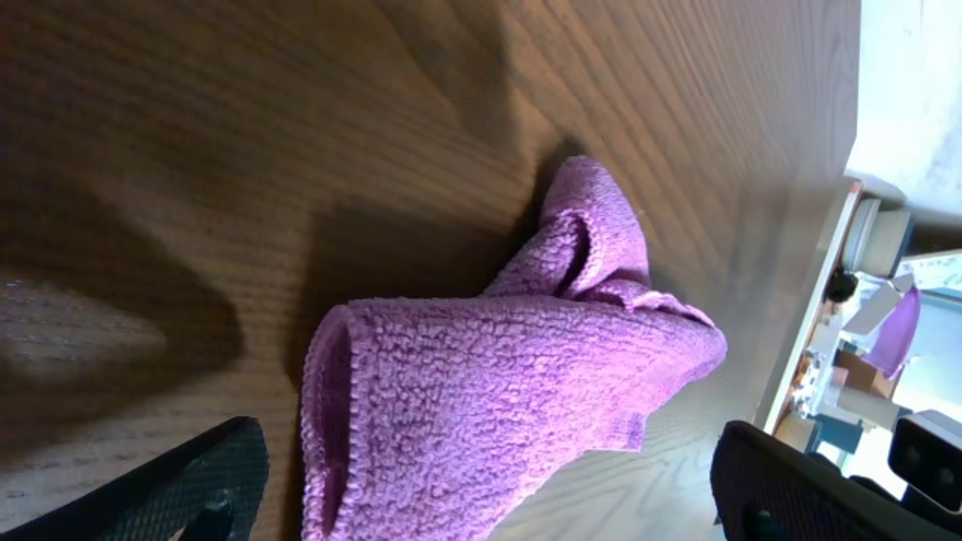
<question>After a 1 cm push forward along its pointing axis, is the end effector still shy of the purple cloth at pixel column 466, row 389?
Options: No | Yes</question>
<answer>Yes</answer>
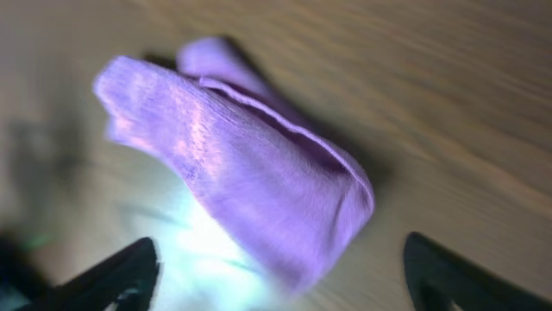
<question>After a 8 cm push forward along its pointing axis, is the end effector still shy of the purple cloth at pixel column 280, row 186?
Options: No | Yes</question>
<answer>Yes</answer>
